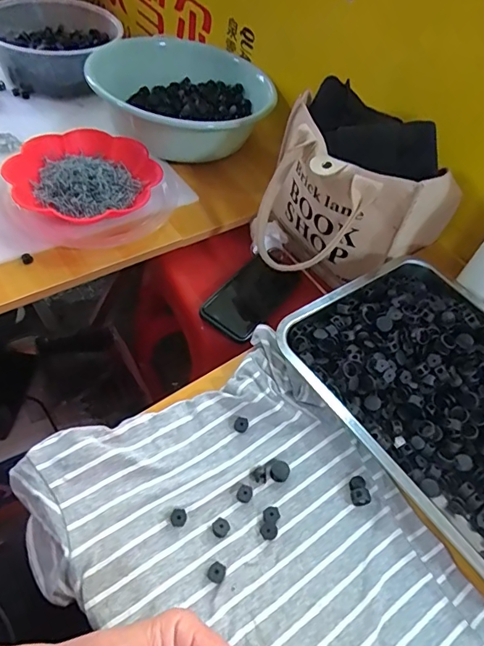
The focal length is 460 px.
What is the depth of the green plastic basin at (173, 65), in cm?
79.0
